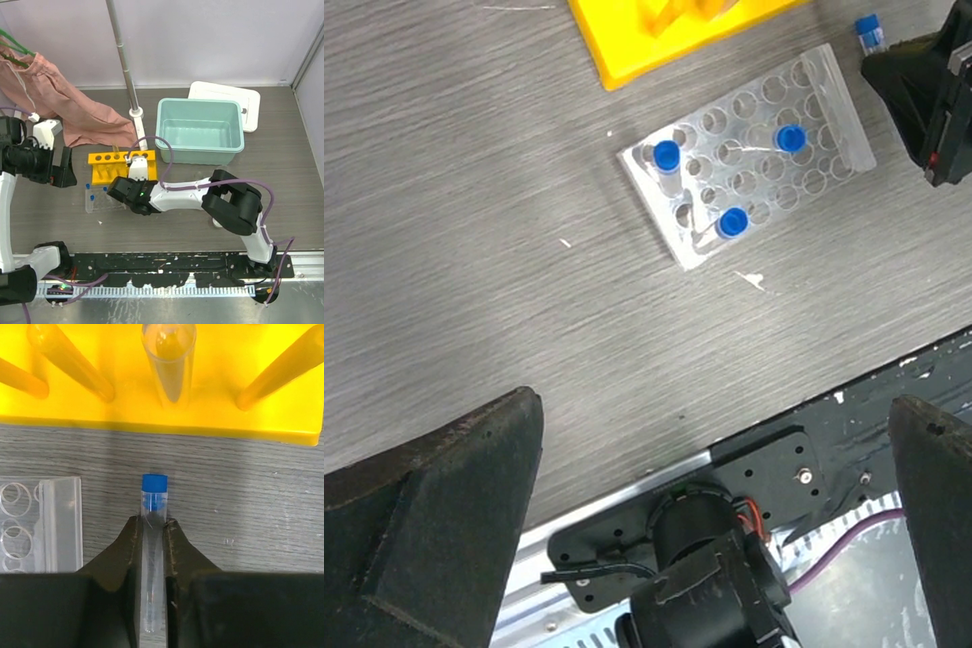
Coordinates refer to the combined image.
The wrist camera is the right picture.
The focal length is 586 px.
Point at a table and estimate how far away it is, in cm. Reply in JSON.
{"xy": [355, 203], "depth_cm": 32.0}
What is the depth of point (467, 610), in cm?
10.6
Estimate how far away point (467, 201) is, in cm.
33.3
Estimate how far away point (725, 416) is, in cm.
41.1
